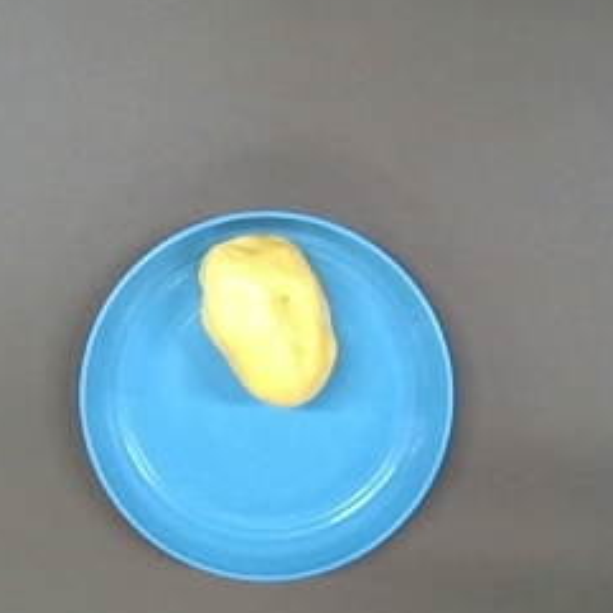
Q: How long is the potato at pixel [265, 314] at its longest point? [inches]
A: 3.5 inches
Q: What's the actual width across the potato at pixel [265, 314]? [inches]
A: 2.4 inches
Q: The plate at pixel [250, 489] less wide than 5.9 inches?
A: nope
